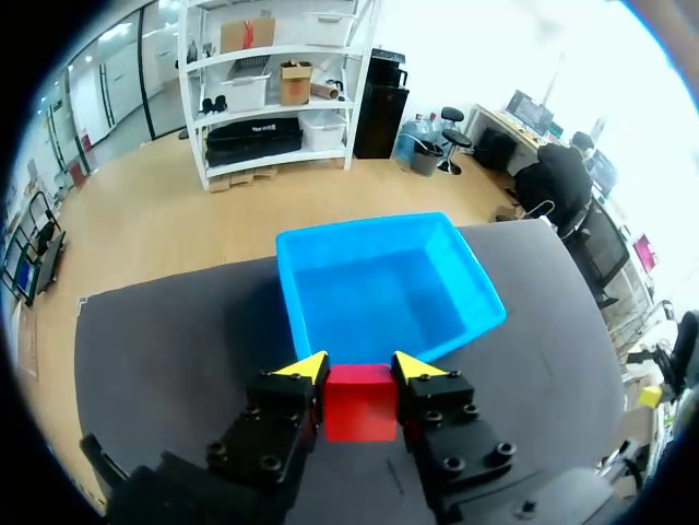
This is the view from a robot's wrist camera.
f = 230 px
depth of the spot at pixel 478,271 relative to the red cube at 359,401, how much more
(Unit: millimetres) 170
depth of the spot at pixel 469,167 relative to the spot at pixel 513,255, how much more
(Unit: millimetres) 1799
depth of the spot at pixel 177,165 relative to the spot at pixel 377,256, how much more
(Unit: millimetres) 1157
depth of the blue plastic box at 384,284 relative to the spot at pixel 346,453, how much more
(Unit: millimetres) 120
What distance is the spot at pixel 341,433 from the camera at in millimetres? 80
Please determine how far apart the red cube at 359,401 and the blue plastic box at 384,284 are. (Unit: millimetres) 221
